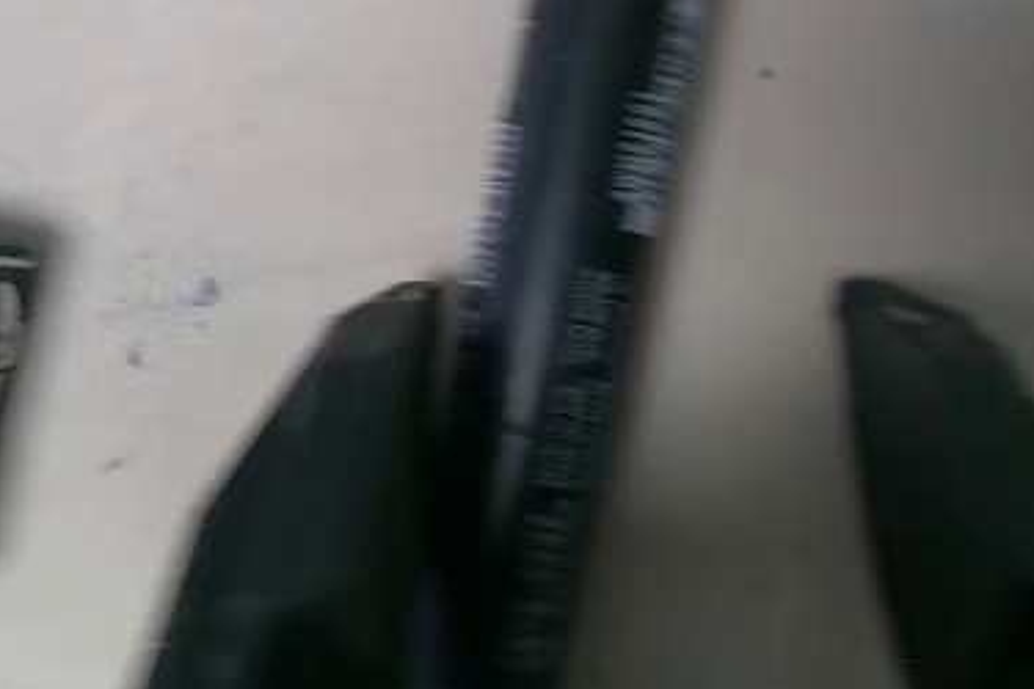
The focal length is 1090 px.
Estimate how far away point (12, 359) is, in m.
0.13
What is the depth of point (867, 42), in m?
0.13
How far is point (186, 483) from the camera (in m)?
0.13
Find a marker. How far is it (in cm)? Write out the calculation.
Pixel: (588, 136)
Opposite edges: (473, 261), (634, 299)
Size in the image = √((634 − 473)² + (299 − 261)²) = 165 px
Actual size ≈ 1.8 cm
Depth = focal length × actual size ÷ size in the image = 1090 × 1.8 ÷ 165 = 11.9 cm
